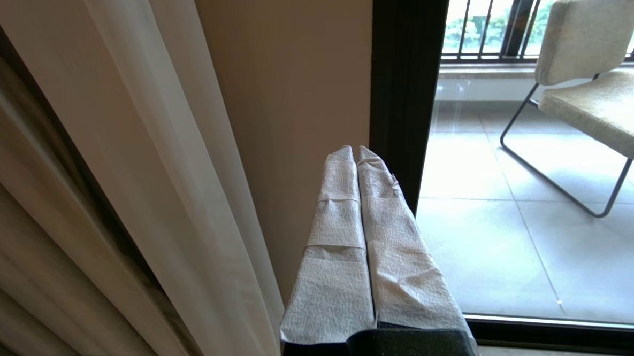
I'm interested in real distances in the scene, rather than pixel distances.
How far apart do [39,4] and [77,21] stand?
2.7cm

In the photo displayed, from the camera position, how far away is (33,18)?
269 mm

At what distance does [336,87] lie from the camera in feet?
1.467

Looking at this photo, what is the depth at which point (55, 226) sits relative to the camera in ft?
1.489

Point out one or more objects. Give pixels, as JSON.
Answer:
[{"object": "curtains", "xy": [116, 159]}]

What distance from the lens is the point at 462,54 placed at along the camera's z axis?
2.073m

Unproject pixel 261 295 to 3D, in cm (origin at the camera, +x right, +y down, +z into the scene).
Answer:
(-8.4, 17.5, 51.2)

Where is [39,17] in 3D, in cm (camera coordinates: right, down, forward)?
(-21.5, -12.5, 26.9)

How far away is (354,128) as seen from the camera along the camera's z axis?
49.9 cm

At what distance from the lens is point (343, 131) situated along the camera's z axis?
1.624ft

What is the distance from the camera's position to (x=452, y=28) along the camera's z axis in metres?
1.974

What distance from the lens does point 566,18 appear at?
1443 millimetres

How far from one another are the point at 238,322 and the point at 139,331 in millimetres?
280
